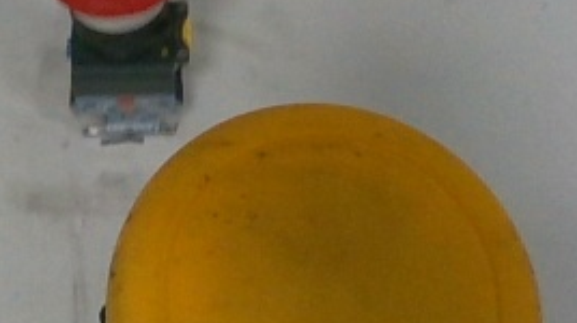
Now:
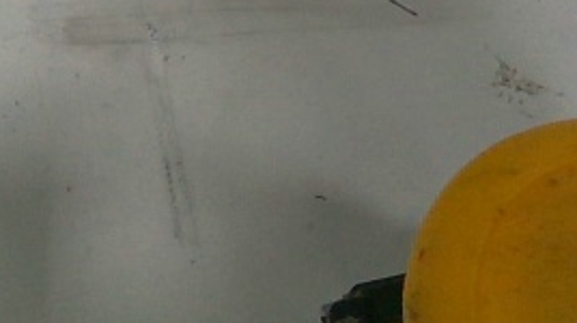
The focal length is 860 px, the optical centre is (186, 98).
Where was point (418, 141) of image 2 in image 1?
hidden
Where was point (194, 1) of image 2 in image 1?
[106, 189]
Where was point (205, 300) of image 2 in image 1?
out of view
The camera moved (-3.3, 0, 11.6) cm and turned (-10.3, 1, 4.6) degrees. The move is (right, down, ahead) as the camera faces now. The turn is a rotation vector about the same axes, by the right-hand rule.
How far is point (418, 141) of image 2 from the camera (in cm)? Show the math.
In image 1: hidden, so can't triangulate
Depth ≈ 15.8 cm
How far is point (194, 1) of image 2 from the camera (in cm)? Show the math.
In image 1: (106, 189)
Lens distortion: small
Without the rotation = (106, 189) rotated by (10.3, -1, -4.6) degrees = (92, 41)
Shift in x = 92 - 194 = -102 px
Pixels from centre = 92 - 186 = -94 px
Depth = (focal length × move right - pixels from centre × move ahead) / shift = (860 × (-3.3) - (-94) × 11.6) / (-102) = (-2838 - (-1090.4)) / (-102) = -1747.6 / (-102) = 17.1 cm
